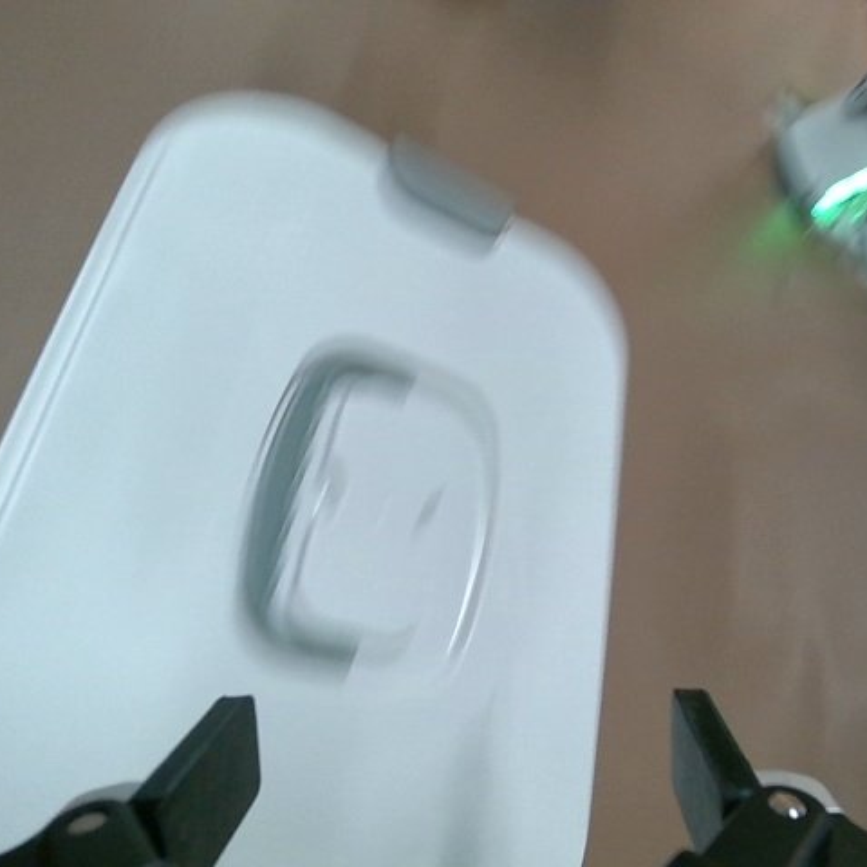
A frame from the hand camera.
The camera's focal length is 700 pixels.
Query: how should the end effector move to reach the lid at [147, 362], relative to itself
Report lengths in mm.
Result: left 115, up 83, forward 82
